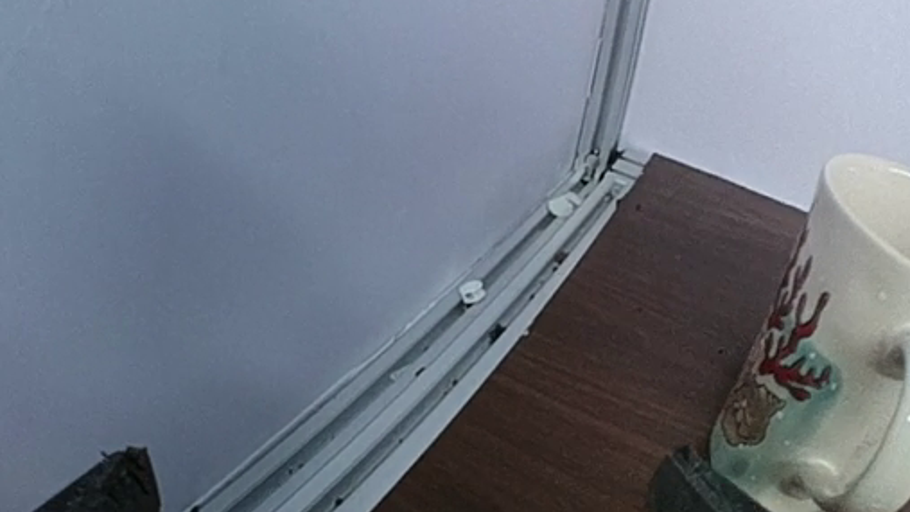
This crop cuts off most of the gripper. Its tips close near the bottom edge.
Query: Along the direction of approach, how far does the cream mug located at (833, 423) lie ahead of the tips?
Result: 5.0 centimeters
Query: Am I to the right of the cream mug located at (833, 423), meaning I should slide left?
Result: nope
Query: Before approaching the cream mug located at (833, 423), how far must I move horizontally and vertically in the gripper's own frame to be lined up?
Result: 14.9 centimeters to the right / 5.5 centimeters down
